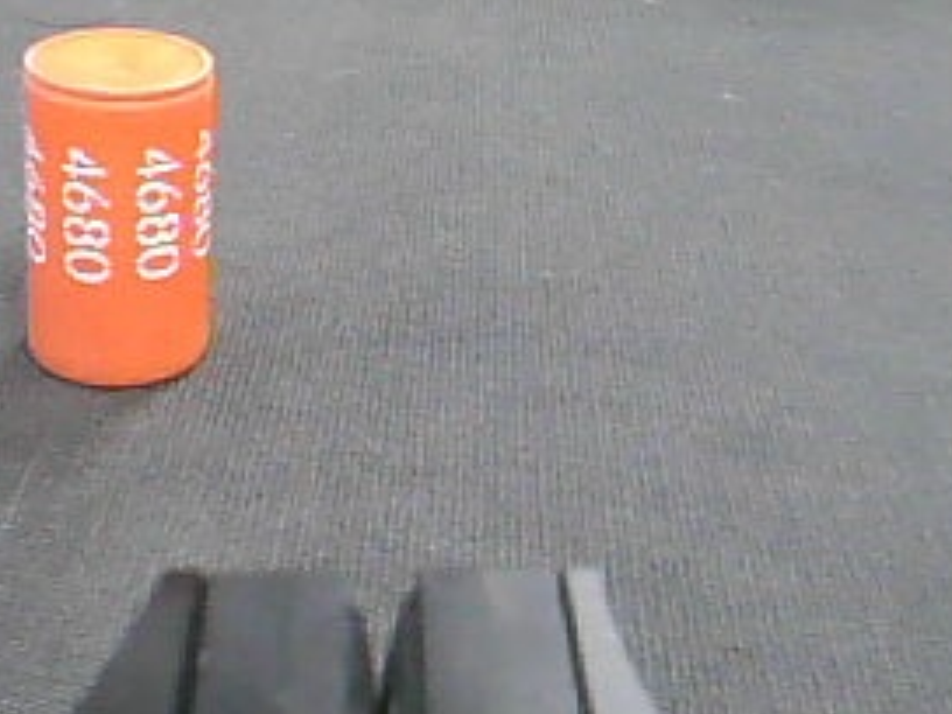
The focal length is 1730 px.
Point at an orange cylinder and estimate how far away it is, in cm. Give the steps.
Location: (124, 208)
Edges: (122, 29), (122, 386)
Apparent span = 386 - 29 = 357 px
Real span ≈ 8.8 cm
Distance = focal length · real span / apparent span = 1730 · 8.8 / 357 = 42.6 cm
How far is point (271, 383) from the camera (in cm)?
43.8
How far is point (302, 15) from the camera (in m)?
0.714
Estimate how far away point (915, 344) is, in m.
0.484
